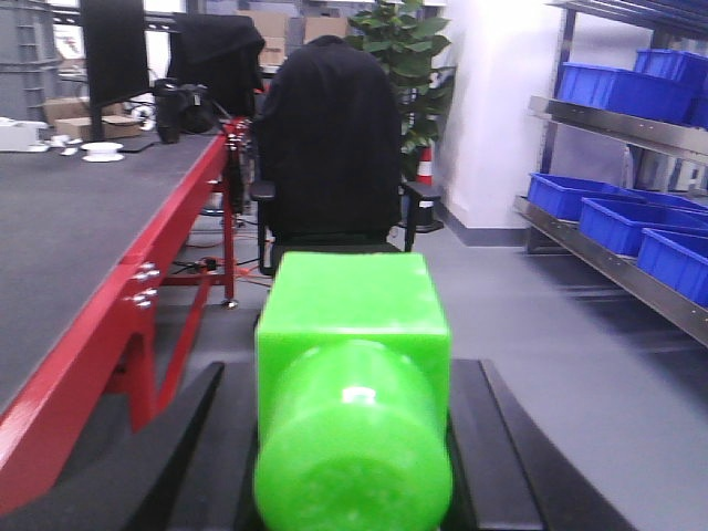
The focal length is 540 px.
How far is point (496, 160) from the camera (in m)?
2.984
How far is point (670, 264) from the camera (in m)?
1.928
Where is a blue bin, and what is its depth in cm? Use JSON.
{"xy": [672, 257], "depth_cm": 192.3}
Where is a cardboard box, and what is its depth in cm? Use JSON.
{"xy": [116, 126], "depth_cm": 188.8}
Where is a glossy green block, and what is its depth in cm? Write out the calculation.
Pixel: (355, 332)
Endpoints: (259, 392), (448, 392)
Size in pixels = 448 − 259 = 189 px
Physical size ≈ 3.1 cm
Depth = focal length × physical size / size in pixels = 540 × 3.1 / 189 = 8.9 cm
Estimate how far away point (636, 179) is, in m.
3.041
